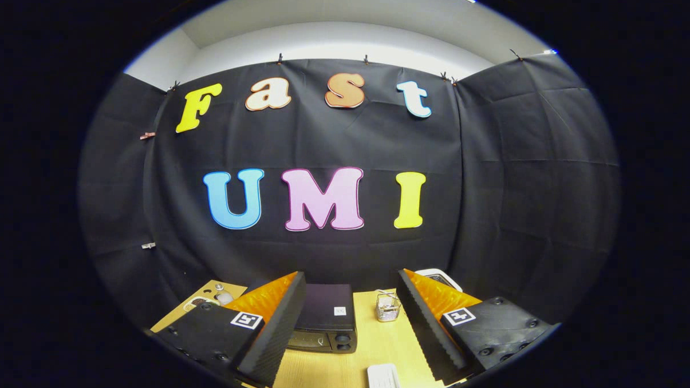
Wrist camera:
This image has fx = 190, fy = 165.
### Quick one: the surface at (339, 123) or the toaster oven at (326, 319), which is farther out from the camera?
the surface at (339, 123)

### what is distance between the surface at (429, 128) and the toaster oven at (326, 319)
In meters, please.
1.012 meters

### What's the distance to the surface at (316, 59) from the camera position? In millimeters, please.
767 millimeters

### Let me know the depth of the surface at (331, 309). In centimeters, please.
37.2 centimeters

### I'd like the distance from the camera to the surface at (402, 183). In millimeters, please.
833 millimeters

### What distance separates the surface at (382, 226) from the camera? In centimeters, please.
82.3 centimeters

